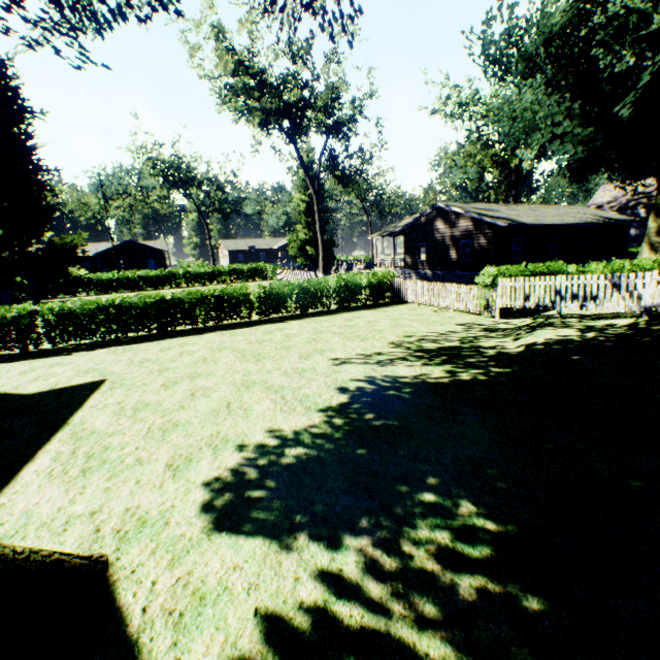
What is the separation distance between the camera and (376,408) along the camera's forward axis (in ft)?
23.0

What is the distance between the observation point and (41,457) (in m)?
5.87

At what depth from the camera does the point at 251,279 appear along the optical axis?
42.3 meters

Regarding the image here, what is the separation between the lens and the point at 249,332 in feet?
47.4

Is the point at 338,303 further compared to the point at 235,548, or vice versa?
the point at 338,303

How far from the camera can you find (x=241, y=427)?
6543mm

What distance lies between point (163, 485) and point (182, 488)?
33cm

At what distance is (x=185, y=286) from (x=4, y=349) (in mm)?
28134

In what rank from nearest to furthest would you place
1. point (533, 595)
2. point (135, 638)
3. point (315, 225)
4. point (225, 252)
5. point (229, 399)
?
point (135, 638), point (533, 595), point (229, 399), point (315, 225), point (225, 252)

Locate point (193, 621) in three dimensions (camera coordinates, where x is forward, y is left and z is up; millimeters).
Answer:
(3104, 1285, -2740)

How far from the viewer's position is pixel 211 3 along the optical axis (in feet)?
67.6

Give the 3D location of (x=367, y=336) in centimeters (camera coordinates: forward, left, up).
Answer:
(1280, -146, -26)

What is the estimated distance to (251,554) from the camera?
377 cm

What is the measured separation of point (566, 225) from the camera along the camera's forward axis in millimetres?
27938

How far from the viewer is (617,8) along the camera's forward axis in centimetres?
1471

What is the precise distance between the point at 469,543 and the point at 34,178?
35437mm

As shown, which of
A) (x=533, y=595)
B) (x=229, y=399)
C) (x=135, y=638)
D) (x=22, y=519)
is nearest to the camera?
(x=135, y=638)

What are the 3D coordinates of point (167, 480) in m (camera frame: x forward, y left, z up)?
(5.10, 2.51, -2.32)

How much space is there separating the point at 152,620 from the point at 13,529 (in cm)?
269

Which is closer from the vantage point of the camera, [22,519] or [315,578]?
[315,578]

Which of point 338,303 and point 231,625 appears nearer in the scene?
point 231,625

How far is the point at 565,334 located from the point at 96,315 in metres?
17.9

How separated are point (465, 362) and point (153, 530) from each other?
829cm
